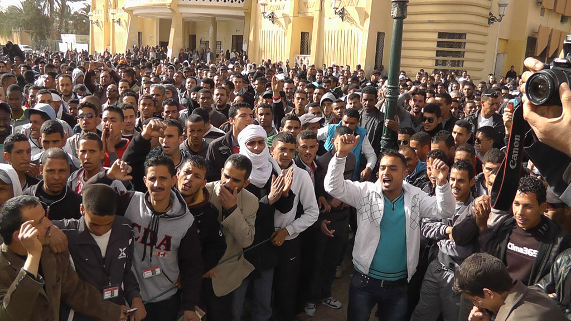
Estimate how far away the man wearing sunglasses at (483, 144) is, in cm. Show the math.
Endpoints: (487, 126), (481, 159)
True size ≈ 40.5 cm
Apparent size = √((487 - 481)² + (159 - 126)²) = 34 px
Focal length ≈ 440 px
Depth = focal length · true size / apparent size = 440 · 40.5 / 34 = 524.1 cm
